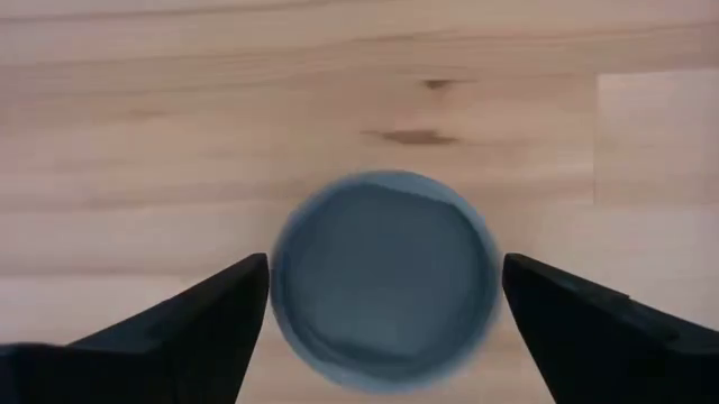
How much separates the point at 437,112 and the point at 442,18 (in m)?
0.037

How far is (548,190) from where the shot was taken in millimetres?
144

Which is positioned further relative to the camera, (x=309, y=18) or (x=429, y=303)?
(x=309, y=18)

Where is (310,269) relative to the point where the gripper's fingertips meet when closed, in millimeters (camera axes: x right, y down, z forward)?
(-26, 4, 15)

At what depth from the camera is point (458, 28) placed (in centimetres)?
14.4

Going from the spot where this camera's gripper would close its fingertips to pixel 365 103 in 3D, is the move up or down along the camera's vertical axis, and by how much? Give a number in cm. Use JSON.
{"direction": "up", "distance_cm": 5.9}

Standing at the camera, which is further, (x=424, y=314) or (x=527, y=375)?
(x=527, y=375)

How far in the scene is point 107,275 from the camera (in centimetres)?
16.0

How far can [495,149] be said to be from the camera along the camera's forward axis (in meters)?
0.145

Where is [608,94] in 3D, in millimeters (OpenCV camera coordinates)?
(98, -42, 140)

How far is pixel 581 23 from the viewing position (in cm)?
14.0

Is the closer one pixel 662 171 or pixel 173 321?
pixel 173 321

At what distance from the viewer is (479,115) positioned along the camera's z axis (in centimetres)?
14.5

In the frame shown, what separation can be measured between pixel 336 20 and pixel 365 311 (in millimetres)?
114

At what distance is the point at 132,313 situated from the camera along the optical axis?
6.30 inches

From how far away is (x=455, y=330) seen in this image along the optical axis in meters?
0.125

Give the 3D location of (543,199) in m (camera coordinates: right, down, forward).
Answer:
(0.074, -0.002, 0.144)

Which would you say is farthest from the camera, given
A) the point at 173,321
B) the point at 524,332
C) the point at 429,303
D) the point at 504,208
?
the point at 504,208

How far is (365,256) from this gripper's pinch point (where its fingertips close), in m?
0.016

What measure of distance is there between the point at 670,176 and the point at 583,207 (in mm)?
34

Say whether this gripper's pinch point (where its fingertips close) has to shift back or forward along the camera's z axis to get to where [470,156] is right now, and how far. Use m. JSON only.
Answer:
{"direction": "forward", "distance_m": 0.037}

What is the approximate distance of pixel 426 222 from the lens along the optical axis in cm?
12.2

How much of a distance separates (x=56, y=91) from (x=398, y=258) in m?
0.163

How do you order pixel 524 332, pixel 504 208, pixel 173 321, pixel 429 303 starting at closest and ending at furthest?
pixel 173 321
pixel 524 332
pixel 429 303
pixel 504 208

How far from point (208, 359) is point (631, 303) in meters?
0.086

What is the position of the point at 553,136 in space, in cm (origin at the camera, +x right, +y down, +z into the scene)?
(7.7, -2.7, 14.3)

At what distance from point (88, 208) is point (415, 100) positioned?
0.487 feet
